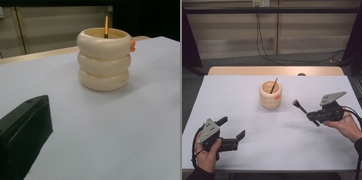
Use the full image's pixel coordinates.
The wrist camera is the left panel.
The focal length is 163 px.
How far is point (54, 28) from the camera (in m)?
1.49
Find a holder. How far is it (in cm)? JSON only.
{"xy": [104, 59], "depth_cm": 27.3}
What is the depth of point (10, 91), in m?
0.29
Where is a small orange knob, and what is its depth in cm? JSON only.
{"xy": [133, 45], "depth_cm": 28.3}
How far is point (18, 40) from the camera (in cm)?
132.7
